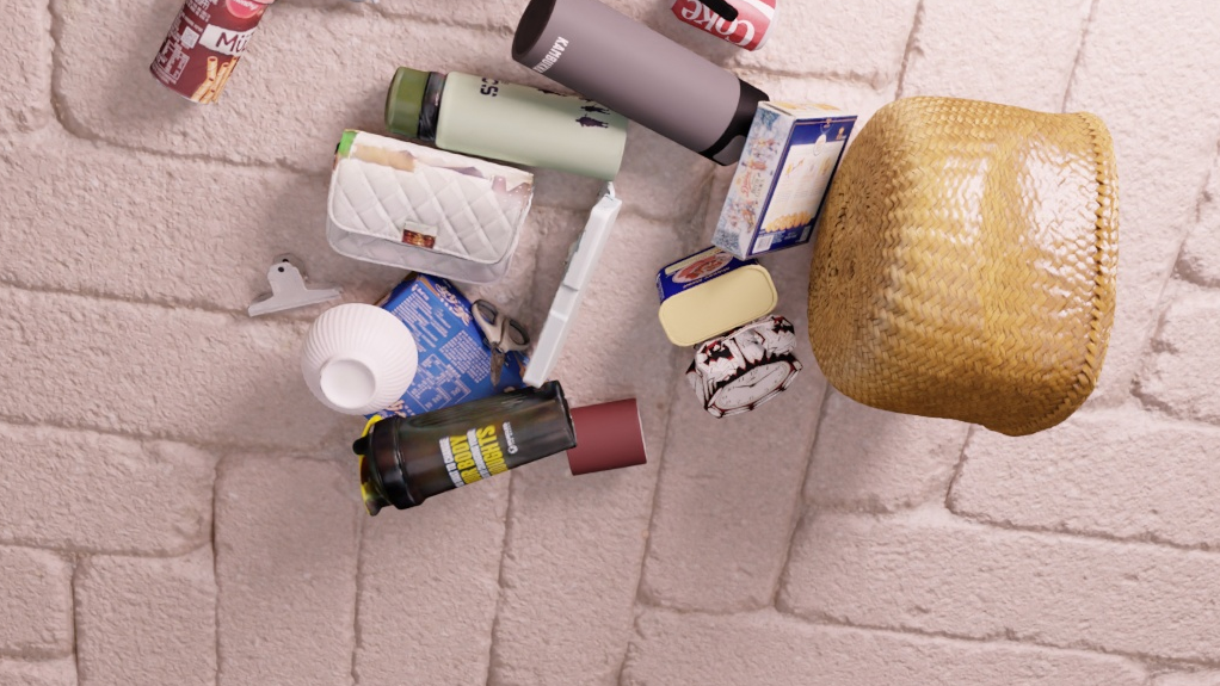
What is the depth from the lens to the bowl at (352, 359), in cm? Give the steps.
Edge pixels: (301, 359), (417, 359)
True size across the line of sight ≈ 11.6 cm
Apparent size = 417 − 301 = 116 px
Focal length ≈ 1100 px
Depth = focal length × true size ÷ apparent size = 1100 × 11.6 ÷ 116 = 110.0 cm
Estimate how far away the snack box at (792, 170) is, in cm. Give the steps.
Edge pixels: (805, 104), (751, 257)
True size across the line of sight ≈ 15.7 cm
Apparent size = √((805 − 751)² + (257 − 104)²) = 162 px
Depth = focal length × true size ÷ apparent size = 1100 × 15.7 ÷ 162 = 106.6 cm
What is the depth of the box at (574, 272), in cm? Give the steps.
Edge pixels: (615, 186), (532, 386)
True size across the line of sight ≈ 21.6 cm
Apparent size = √((615 − 532)² + (386 − 186)²) = 217 px
Depth = focal length × true size ÷ apparent size = 1100 × 21.6 ÷ 217 = 109.5 cm
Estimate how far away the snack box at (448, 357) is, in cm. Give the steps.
Edge pixels: (370, 424), (526, 328)
True size across the line of sight ≈ 19.7 cm
Apparent size = √((526 − 370)² + (424 − 328)²) = 183 px
Depth = focal length × true size ÷ apparent size = 1100 × 19.7 ÷ 183 = 118.4 cm
